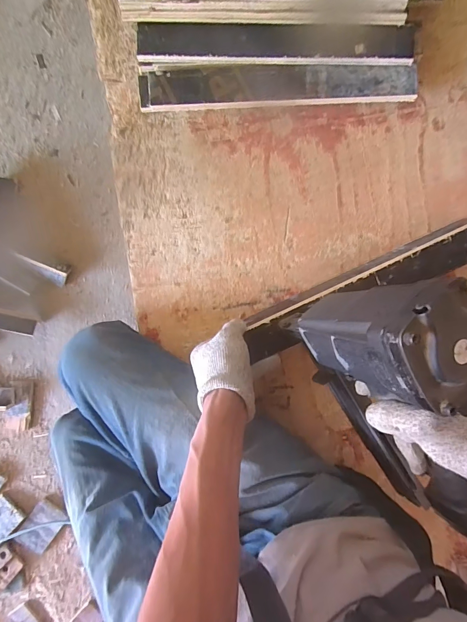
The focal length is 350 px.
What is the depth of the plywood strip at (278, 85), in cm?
48.2
